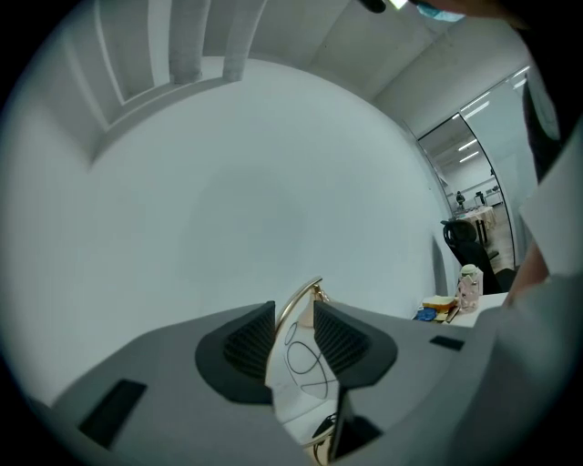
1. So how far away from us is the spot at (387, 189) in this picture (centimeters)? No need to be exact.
57 cm
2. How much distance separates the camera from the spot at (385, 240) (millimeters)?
468 mm
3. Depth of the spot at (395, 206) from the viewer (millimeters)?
570 mm
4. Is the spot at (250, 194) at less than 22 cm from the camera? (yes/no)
No
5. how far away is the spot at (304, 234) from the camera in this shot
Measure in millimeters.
340 mm
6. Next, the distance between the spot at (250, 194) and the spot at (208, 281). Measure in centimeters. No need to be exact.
21 cm
